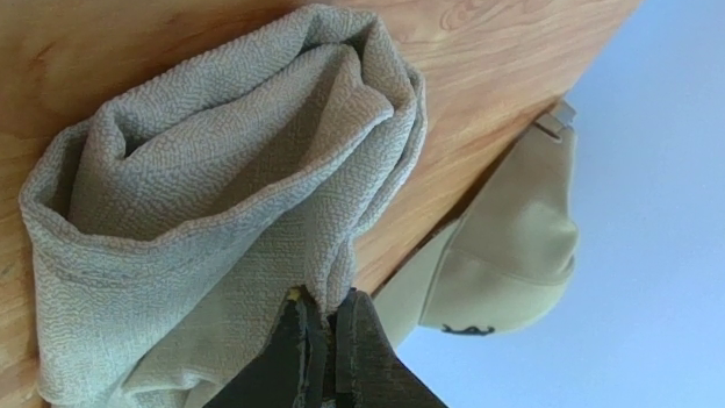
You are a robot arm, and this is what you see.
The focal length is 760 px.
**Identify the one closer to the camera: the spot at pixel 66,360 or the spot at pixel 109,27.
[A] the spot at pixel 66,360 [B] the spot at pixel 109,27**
B

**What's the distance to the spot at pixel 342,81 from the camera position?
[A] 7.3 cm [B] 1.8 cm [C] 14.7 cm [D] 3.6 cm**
C

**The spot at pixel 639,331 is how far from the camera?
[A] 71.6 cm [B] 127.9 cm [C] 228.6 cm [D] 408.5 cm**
A

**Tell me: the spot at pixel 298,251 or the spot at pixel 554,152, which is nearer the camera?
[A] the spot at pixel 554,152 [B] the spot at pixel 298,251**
B

